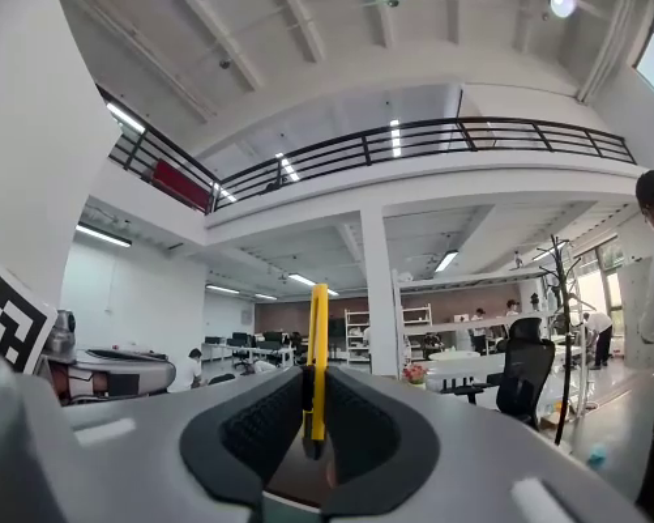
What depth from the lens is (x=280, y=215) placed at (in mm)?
2189

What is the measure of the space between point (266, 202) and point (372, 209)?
120.5 cm

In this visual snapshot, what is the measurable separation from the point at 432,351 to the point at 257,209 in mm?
4621

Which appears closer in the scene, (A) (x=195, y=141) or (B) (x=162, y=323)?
(B) (x=162, y=323)

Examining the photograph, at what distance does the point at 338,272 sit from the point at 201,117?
16.663ft

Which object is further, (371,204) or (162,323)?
(162,323)

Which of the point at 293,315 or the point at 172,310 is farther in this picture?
the point at 293,315

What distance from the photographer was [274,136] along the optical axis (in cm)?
468.1

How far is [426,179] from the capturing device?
1.768 meters

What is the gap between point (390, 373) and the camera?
1.408 m

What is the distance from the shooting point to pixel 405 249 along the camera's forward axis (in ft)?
11.556

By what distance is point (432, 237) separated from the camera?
3.085 metres

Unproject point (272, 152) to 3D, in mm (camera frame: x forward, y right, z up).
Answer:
(5134, -1529, 3137)

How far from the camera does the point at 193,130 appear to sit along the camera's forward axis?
3.823 metres

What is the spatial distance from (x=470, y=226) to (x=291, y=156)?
278.1 cm

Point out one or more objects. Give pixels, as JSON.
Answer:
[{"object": "utility knife", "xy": [316, 354]}]

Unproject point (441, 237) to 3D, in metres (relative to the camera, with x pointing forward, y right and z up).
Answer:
(3.075, 1.941, 0.428)

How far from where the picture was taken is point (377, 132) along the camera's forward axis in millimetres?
2349
